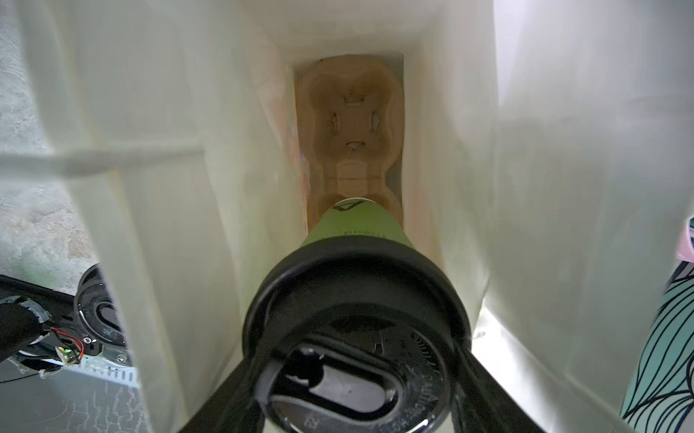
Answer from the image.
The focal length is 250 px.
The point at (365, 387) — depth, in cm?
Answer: 7.8
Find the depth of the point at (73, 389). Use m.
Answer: 0.419
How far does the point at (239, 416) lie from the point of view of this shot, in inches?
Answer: 2.7
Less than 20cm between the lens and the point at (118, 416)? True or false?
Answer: False.
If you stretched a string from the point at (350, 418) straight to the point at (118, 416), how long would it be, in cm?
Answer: 57.5
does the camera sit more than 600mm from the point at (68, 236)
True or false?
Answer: False.
